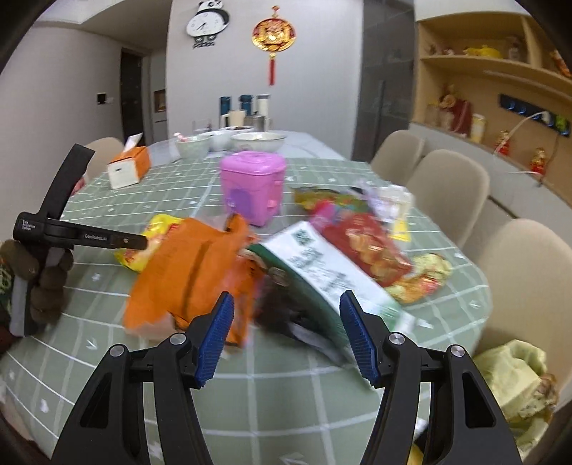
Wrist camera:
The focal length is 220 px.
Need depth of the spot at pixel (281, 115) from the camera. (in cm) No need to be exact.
Approximately 179 cm.
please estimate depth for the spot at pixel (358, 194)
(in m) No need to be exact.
Roughly 0.21 m from the viewpoint.
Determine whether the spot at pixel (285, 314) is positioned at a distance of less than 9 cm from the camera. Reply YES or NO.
NO
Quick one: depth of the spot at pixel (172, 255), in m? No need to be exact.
The camera is 0.18 m from the spot at pixel (172, 255).
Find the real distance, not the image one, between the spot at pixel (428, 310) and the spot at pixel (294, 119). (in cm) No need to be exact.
Straight line: 202 cm.
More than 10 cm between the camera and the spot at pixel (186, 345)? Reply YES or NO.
NO
